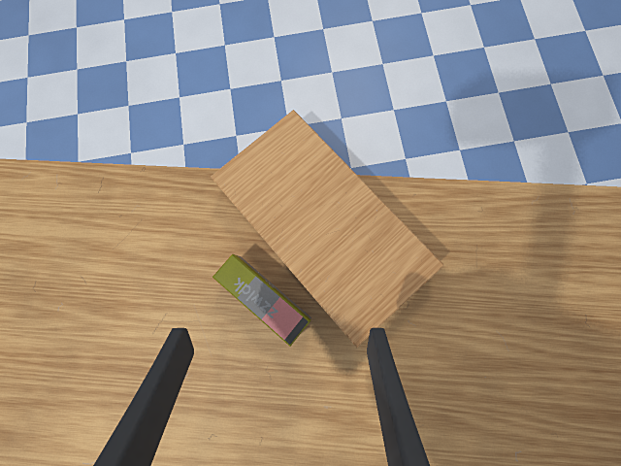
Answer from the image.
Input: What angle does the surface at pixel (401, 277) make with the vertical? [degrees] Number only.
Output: 90
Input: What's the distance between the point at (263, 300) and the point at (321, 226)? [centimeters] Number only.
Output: 5.2
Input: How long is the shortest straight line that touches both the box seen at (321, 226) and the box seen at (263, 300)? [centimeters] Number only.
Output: 1.0
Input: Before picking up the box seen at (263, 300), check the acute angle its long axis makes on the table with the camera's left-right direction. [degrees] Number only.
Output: 40
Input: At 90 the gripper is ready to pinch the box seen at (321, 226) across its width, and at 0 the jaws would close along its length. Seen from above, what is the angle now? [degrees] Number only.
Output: 49
